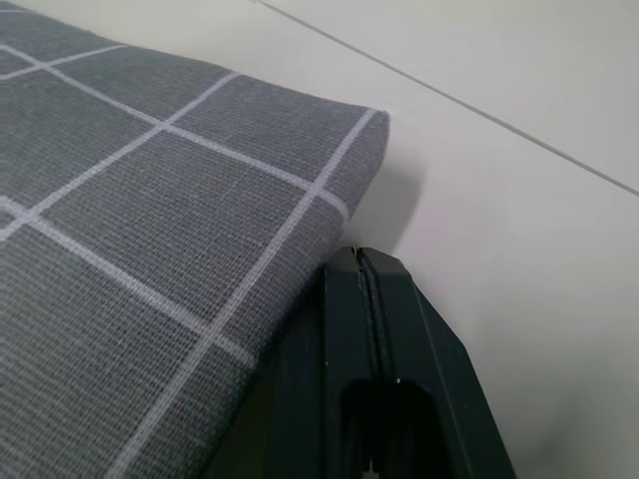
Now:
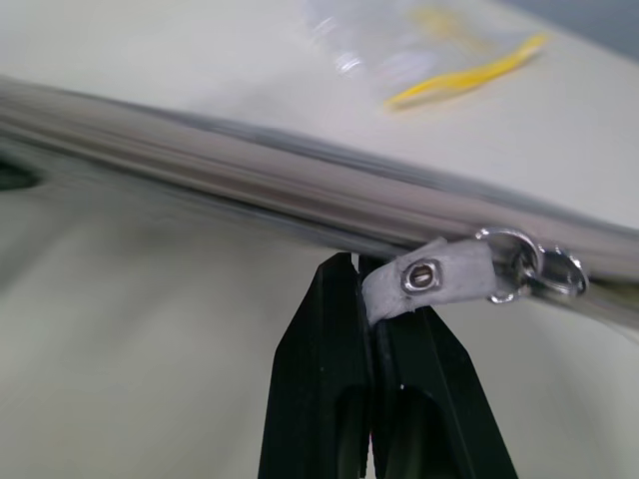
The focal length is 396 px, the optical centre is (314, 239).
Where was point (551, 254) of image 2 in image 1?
moved
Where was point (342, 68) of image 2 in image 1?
out of view
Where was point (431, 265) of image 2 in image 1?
moved
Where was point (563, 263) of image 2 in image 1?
moved
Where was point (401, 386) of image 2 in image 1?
on the gripper
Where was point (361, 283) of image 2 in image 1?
moved
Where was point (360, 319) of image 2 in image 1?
on the gripper
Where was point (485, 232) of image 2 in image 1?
moved
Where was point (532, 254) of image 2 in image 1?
moved
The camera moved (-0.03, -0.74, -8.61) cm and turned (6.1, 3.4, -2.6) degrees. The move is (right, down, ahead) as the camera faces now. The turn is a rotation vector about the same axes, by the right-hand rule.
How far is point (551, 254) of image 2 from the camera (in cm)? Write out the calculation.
Same point in image 1: it moved, so can't triangulate
Estimated depth ≈ 7.6 cm
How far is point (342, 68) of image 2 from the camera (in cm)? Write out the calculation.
Same point in image 1: out of view, so can't triangulate
Estimated depth ≈ 32.9 cm
